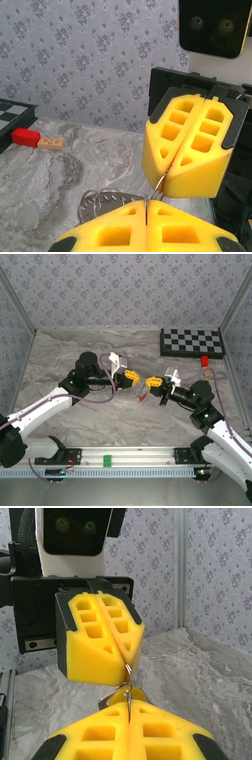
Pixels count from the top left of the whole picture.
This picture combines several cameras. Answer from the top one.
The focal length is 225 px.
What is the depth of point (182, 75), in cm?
16.5
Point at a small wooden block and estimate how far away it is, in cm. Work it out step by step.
Position in the image: (50, 142)
Opposite edges: (38, 142), (63, 144)
Span in the image = √((63 − 38)² + (144 − 142)²) = 25 px
Real span ≈ 6.2 cm
Depth = focal length × real span ÷ span in the image = 225 × 6.2 ÷ 25 = 55.8 cm
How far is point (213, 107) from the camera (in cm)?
13.6
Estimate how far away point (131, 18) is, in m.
0.581
